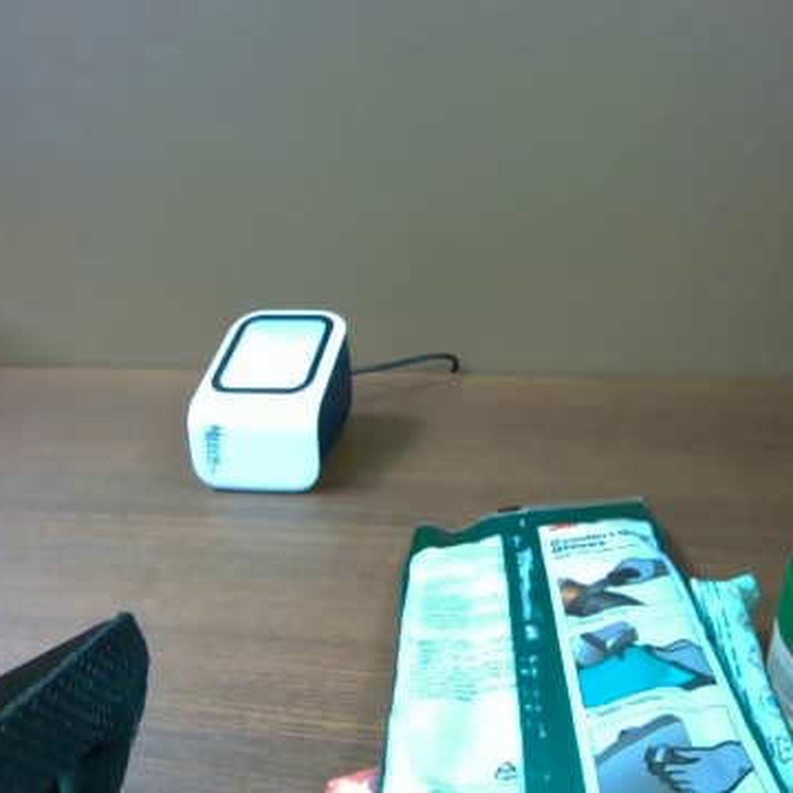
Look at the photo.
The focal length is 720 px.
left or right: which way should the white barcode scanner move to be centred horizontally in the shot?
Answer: Right.
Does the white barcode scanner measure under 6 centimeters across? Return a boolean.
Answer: False
